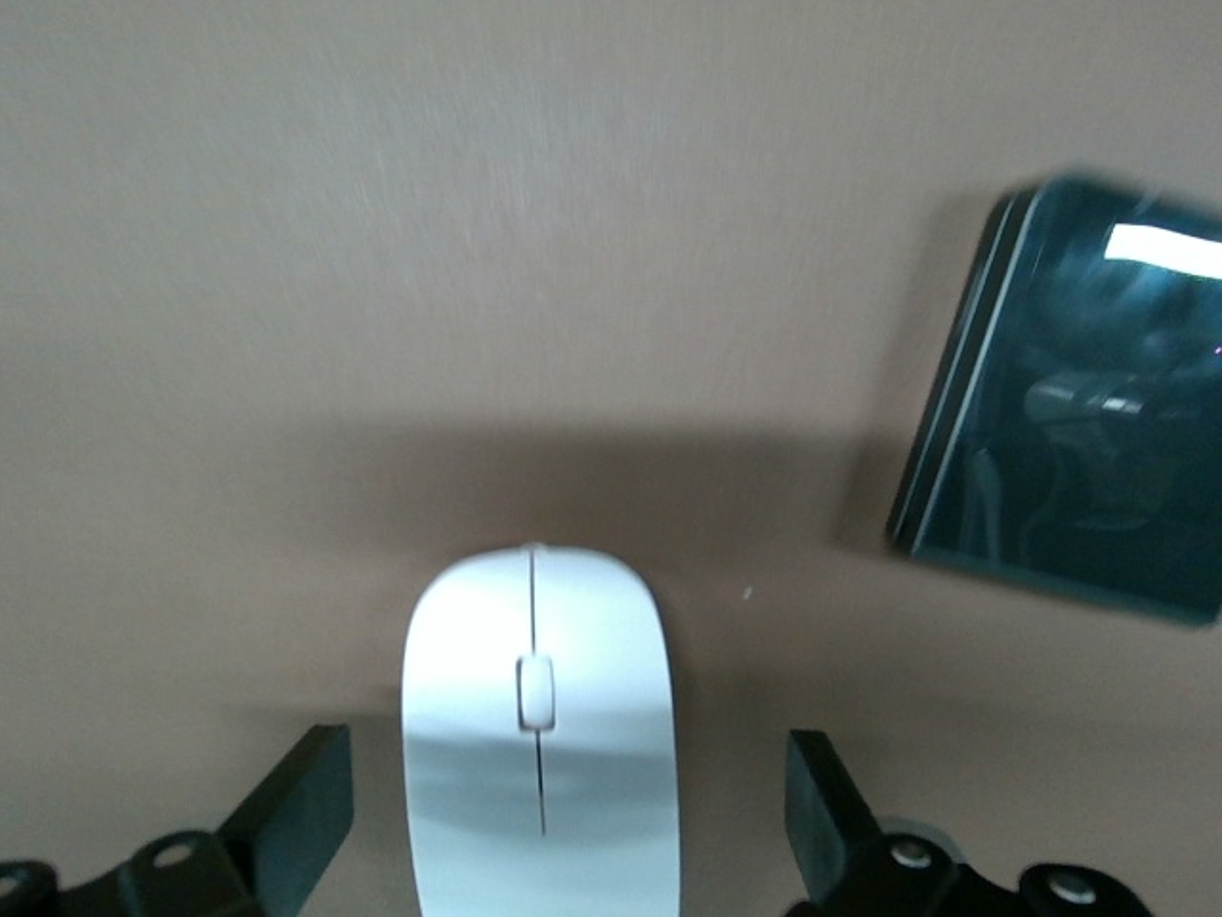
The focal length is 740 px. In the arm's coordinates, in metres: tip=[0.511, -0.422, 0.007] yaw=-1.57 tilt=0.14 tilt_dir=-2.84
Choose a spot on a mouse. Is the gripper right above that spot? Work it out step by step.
Mouse: pixel (541, 774)
Spot straight below the gripper: (570, 746)
Gap right in the picture ≈ -0.007 m
Gap up in the picture ≈ -0.002 m
Picture right, in the arm's axes = (cos(yaw), sin(yaw)) = (cos(-1.57), sin(-1.57)) = (0.001, -1.000)
Picture up, in the arm's axes = (-sin(yaw), cos(yaw)) = (1.000, 0.001)
Move = gap right * picture right + gap up * picture up = -0.007 * (0.001, -1.000) + (-0.002) * (1.000, 0.001) = (-0.002, 0.007) m
Goal = tip + move = (0.511, -0.422) + (-0.002, 0.007) = (0.509, -0.415) m
Length of the move = sqrt((-0.002)^2 + 0.007^2) = 0.007 m
Lined up (within 0.02 m)? 0.007 < 0.02, so yes
